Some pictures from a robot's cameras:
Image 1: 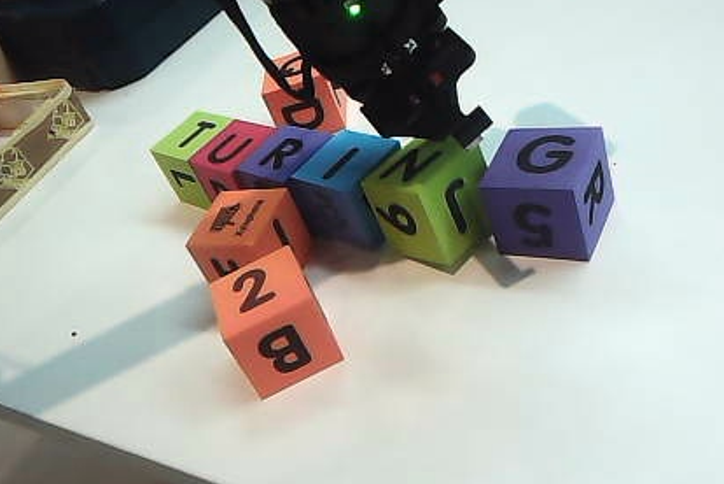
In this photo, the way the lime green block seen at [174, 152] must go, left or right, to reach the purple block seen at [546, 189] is right.
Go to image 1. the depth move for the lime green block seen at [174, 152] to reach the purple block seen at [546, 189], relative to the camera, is closer
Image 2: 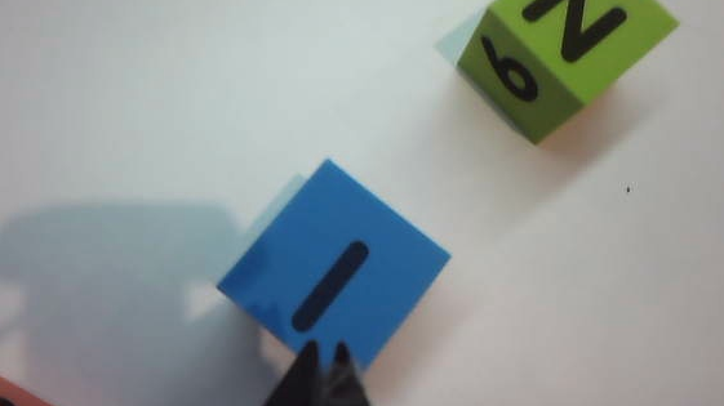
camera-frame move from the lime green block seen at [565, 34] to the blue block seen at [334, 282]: 8cm to the left, 8cm down and 3cm back
